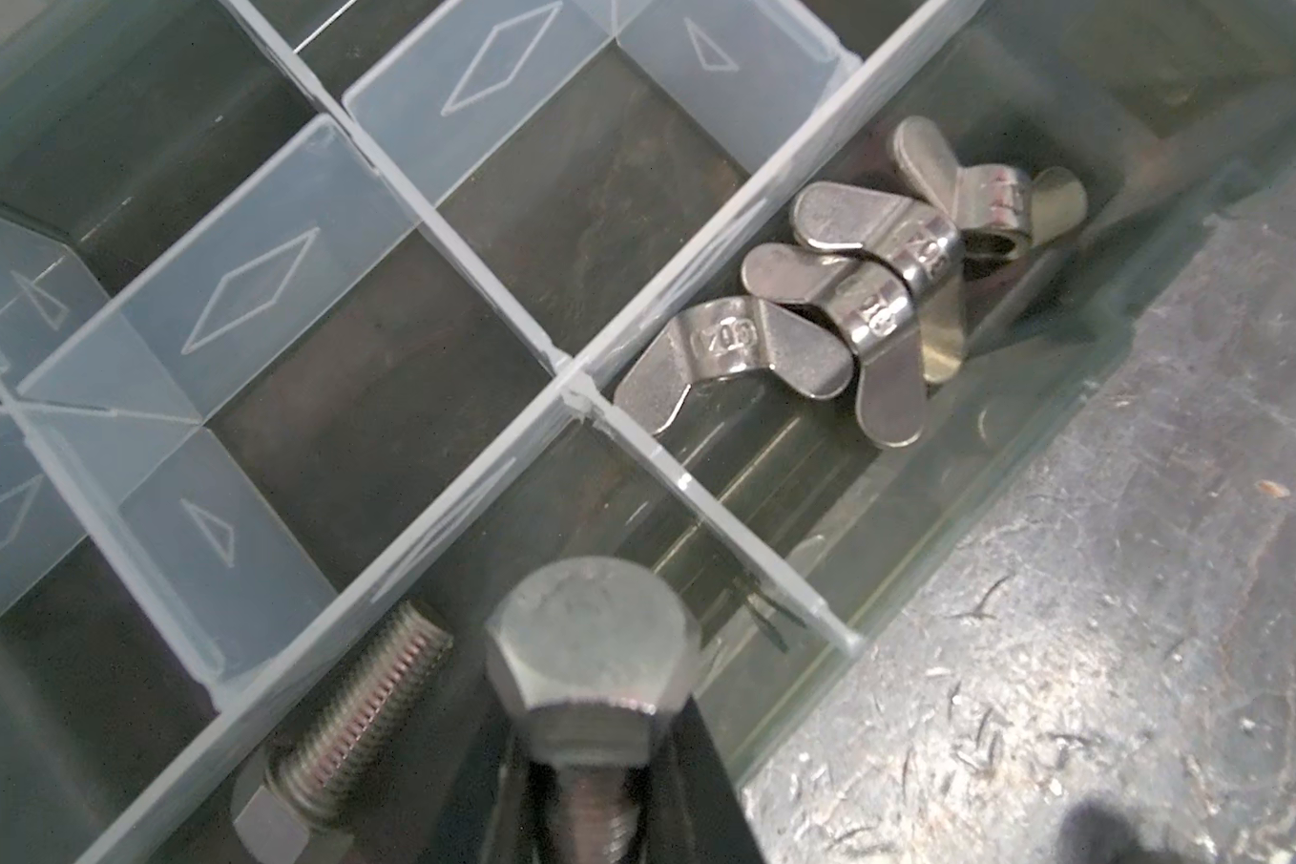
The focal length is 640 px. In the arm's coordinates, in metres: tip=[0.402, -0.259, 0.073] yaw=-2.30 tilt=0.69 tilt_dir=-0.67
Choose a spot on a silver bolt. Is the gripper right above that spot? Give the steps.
Silver bolt: at (292, 795)
Going straight down, the gripper lands at: (592, 640)
Gap right in the picture ≈ -0.060 m
Gap up in the picture ≈ -0.024 m
Picture right, in the arm's axes = (cos(yaw), sin(yaw)) = (cos(-2.30), sin(-2.30)) = (-0.666, -0.746)
Picture up, in the arm's axes = (-sin(yaw), cos(yaw)) = (0.746, -0.666)
Move = gap right × picture right + gap up × picture up = -0.060 × (-0.666, -0.746) + (-0.024) × (0.746, -0.666) = (0.022, 0.061) m
Target = tip + move = (0.402, -0.259) + (0.022, 0.061) = (0.424, -0.198) m
Length of the move = √(0.022² + 0.061²) = 0.065 m
Lined up (within 0.02 m)? 0.065 ≥ 0.02, so no
